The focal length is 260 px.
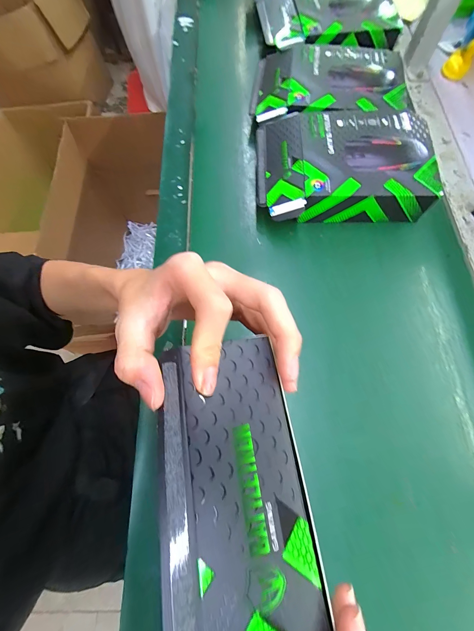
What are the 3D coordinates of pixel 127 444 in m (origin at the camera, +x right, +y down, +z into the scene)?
(-0.170, 0.202, 0.398)

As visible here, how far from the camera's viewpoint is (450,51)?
51.9 cm

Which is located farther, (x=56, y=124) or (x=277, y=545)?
(x=56, y=124)

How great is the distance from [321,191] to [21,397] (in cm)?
44.5

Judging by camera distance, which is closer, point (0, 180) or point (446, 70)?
point (446, 70)

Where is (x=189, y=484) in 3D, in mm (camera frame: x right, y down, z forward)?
(-22, 79, 120)

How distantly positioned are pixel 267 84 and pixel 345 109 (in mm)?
148

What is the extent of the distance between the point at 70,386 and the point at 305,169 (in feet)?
1.550

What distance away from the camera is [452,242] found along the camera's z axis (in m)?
0.369

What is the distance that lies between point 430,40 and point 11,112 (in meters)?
1.326

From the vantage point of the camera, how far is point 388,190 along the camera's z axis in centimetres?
34.1

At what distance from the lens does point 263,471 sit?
0.413 feet

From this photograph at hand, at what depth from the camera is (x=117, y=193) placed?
0.983 m

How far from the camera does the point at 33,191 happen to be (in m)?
1.202

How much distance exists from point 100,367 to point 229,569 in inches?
15.21

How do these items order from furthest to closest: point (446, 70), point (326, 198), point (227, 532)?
point (446, 70) → point (326, 198) → point (227, 532)

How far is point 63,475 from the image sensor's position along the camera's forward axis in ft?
1.109

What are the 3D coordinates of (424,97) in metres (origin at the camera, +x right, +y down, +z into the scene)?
(0.343, -0.400, 0.468)

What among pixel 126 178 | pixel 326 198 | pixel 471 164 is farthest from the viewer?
pixel 126 178

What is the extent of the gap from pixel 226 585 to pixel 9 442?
277 mm

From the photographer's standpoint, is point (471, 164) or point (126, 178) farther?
point (126, 178)

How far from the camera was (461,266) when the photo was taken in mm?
359

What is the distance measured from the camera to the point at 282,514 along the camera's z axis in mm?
121
